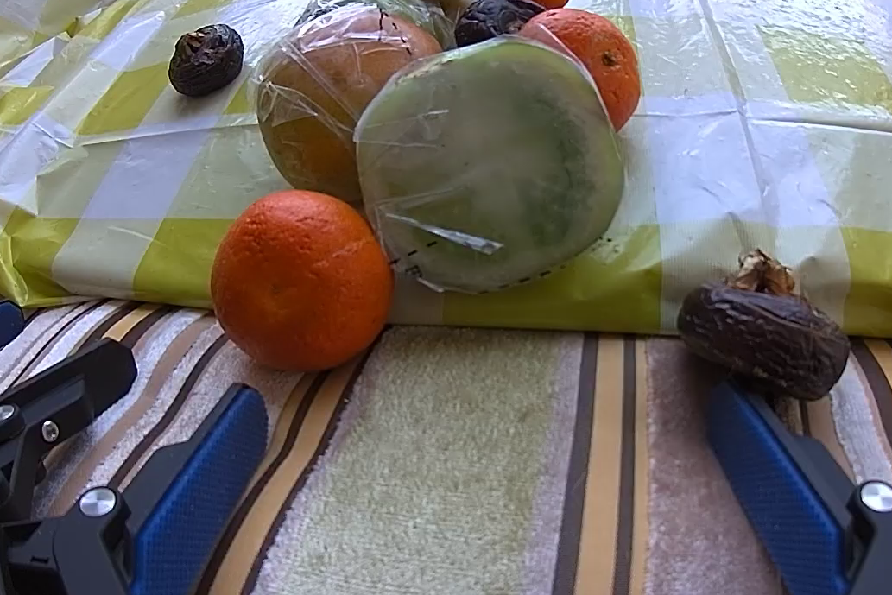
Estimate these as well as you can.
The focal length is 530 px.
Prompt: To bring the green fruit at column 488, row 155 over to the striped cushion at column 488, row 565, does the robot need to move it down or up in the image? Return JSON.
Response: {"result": "down"}

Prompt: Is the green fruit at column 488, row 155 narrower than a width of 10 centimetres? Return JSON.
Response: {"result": true}

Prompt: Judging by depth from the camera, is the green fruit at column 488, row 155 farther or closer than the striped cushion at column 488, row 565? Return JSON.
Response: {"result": "farther"}

